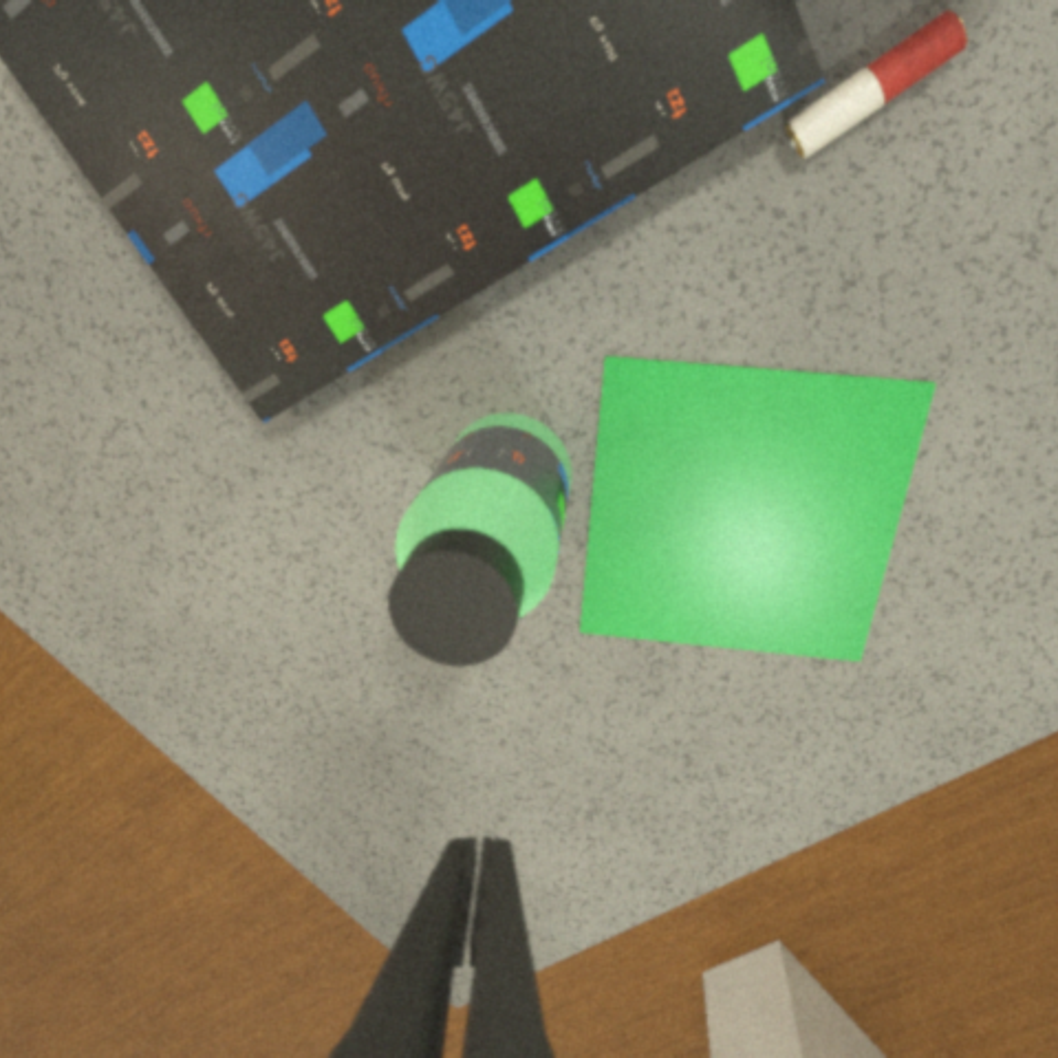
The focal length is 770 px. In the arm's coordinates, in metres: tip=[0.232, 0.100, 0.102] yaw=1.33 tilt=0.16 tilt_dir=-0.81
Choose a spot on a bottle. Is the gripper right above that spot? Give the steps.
Bottle: pixel (481, 541)
Where the gripper would land: (540, 579)
Error right in the image ≈ -0.012 m
Error up in the image ≈ 0.016 m
Image right, in the arm's axes = (cos(yaw), sin(yaw)) = (cos(1.33), sin(1.33)) = (0.238, 0.971)
Image up, in the arm's axes = (-sin(yaw), cos(yaw)) = (-0.971, 0.238)
Move = error right * image right + error up * image up = -0.012 * (0.238, 0.971) + 0.016 * (-0.971, 0.238) = (-0.018, -0.008) m
Goal = tip + move = (0.232, 0.100) + (-0.018, -0.008) = (0.214, 0.092) m
Distance to move = sqrt((-0.018)^2 + (-0.008)^2) = 0.01970 m
Lined up (within 0.02 m)? 0.01970 < 0.02, so yes
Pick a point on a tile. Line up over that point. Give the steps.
Tile: pixel (746, 503)
Where the gripper would land: (540, 579)
Error right in the image ≈ 0.061 m
Error up in the image ≈ -0.004 m
Image right, in the arm's axes = (cos(yaw), sin(yaw)) = (cos(1.33), sin(1.33)) = (0.238, 0.971)
Image up, in the arm's axes = (-sin(yaw), cos(yaw)) = (-0.971, 0.238)
Move = error right * image right + error up * image up = 0.061 * (0.238, 0.971) + (-0.004) * (-0.971, 0.238) = (0.018, 0.058) m
Goal = tip + move = (0.232, 0.100) + (0.018, 0.058) = (0.250, 0.158) m
Distance to move = sqrt(0.018^2 + 0.058^2) = 0.061 m
Already lined up (within 0.02 m)? 0.061 >= 0.02, so no
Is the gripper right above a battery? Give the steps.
Battery: pixel (878, 82)
Where the gripper would land: (540, 579)
Error right in the image ≈ 0.079 m
Error up in the image ≈ 0.115 m
Image right, in the arm's axes = (cos(yaw), sin(yaw)) = (cos(1.33), sin(1.33)) = (0.238, 0.971)
Image up, in the arm's axes = (-sin(yaw), cos(yaw)) = (-0.971, 0.238)
Move = error right * image right + error up * image up = 0.079 * (0.238, 0.971) + 0.115 * (-0.971, 0.238) = (-0.093, 0.104) m
Goal = tip + move = (0.232, 0.100) + (-0.093, 0.104) = (0.139, 0.204) m
Distance to move = sqrt((-0.093)^2 + 0.104^2) = 0.140 m
Lined up (within 0.02 m)? 0.140 >= 0.02, so no
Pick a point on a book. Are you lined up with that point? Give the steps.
Book: pixel (378, 144)
Where the gripper would land: (540, 579)
Error right in the image ≈ -0.049 m
Error up in the image ≈ 0.100 m
Image right, in the arm's axes = (cos(yaw), sin(yaw)) = (cos(1.33), sin(1.33)) = (0.238, 0.971)
Image up, in the arm's axes = (-sin(yaw), cos(yaw)) = (-0.971, 0.238)
Move = error right * image right + error up * image up = -0.049 * (0.238, 0.971) + 0.100 * (-0.971, 0.238) = (-0.109, -0.024) m
Goal = tip + move = (0.232, 0.100) + (-0.109, -0.024) = (0.123, 0.076) m
Distance to move = sqrt((-0.109)^2 + (-0.024)^2) = 0.112 m
Lined up (within 0.02 m)? 0.112 >= 0.02, so no
